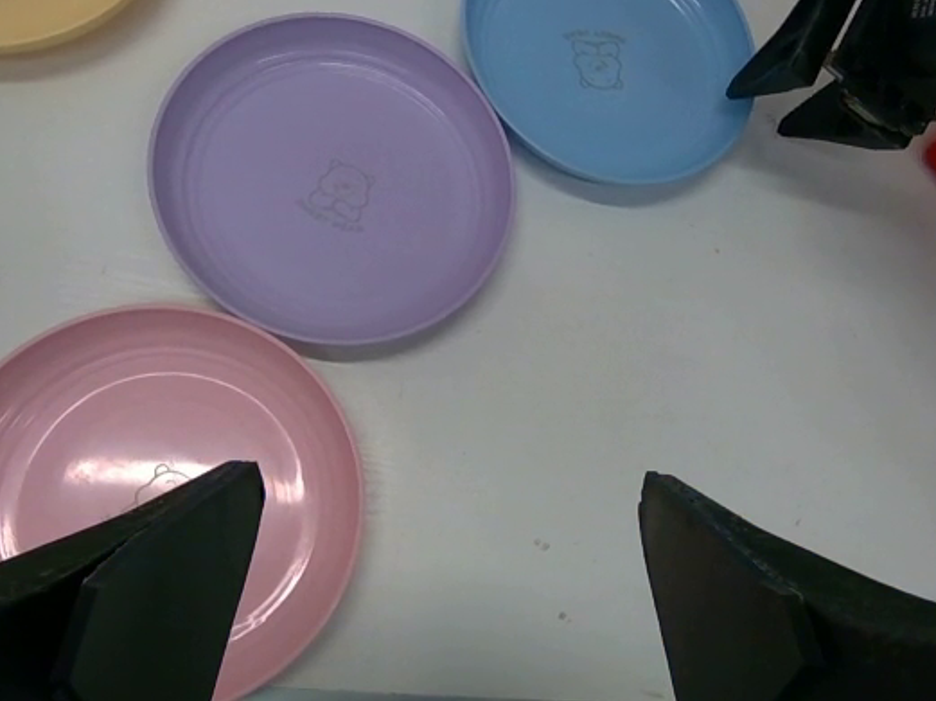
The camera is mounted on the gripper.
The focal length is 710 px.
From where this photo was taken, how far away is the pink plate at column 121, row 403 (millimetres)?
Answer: around 356 millimetres
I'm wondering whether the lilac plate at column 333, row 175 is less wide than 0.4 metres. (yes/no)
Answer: yes
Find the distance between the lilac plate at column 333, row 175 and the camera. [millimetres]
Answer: around 409 millimetres
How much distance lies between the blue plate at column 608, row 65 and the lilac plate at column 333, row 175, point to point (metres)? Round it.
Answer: around 0.20 metres
